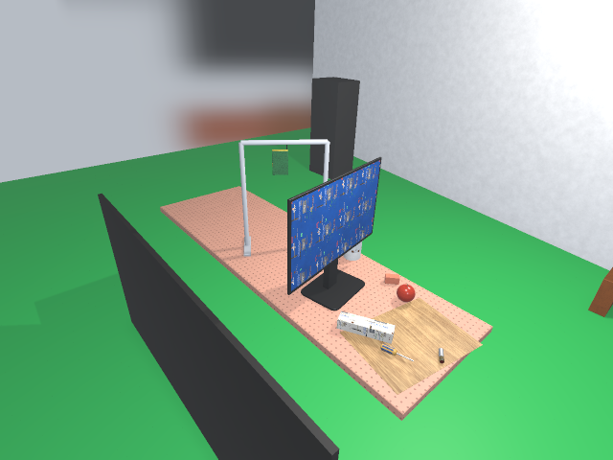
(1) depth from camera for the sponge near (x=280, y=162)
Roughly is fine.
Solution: ~1465mm
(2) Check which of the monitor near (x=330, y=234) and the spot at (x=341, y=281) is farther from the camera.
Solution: the spot at (x=341, y=281)
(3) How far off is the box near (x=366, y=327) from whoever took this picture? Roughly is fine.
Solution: ~1168mm
